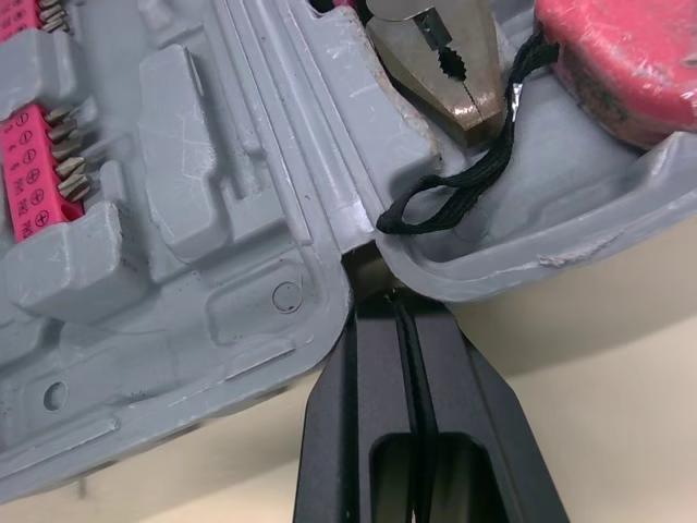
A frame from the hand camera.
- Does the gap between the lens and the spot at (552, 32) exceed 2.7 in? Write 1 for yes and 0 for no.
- 1
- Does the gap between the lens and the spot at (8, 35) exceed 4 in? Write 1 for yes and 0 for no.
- 1
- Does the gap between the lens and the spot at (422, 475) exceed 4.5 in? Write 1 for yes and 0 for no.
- 0
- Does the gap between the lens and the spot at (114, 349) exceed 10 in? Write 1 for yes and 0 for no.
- 0
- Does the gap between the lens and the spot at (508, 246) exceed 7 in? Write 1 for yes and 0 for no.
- 0
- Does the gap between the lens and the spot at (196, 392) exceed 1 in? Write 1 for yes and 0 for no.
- 1
